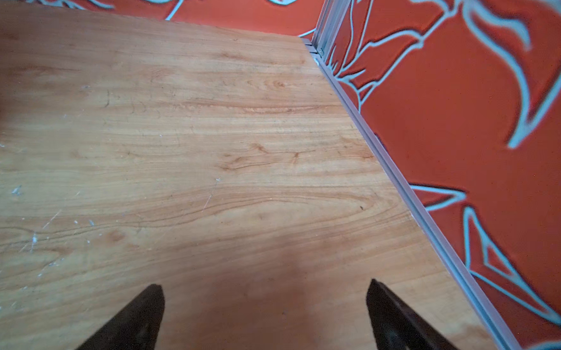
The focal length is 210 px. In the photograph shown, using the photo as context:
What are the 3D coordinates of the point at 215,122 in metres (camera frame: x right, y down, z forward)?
(-0.073, -0.055, 0.234)

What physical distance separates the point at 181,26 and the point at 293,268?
39.3 cm

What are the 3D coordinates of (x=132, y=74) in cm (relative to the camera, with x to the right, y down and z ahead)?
(-17.6, -11.1, 24.4)

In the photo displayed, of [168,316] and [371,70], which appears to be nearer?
[168,316]

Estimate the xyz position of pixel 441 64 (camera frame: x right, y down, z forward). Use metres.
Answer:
(0.187, -0.119, 0.261)

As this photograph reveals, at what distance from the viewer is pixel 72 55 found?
0.239 m

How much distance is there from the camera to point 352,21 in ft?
1.249

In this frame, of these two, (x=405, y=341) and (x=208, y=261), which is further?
(x=208, y=261)

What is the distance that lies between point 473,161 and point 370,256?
161mm

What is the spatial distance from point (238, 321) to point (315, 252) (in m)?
0.075

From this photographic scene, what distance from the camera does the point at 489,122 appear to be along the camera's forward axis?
0.226 meters

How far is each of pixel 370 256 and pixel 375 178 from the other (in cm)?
9.2

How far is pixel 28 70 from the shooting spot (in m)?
0.208

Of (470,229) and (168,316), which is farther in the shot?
(470,229)

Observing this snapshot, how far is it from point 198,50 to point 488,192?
0.394m

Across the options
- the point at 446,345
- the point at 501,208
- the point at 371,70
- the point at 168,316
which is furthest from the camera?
the point at 371,70

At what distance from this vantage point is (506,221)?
22.2 cm

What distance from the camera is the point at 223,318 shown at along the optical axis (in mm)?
134

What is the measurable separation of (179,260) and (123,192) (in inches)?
2.77

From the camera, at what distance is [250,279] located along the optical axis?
151 millimetres

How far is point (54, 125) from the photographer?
179mm

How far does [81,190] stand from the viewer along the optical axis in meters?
0.154

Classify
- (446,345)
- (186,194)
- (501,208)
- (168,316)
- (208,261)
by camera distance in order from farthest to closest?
(501,208) > (186,194) > (208,261) > (168,316) > (446,345)
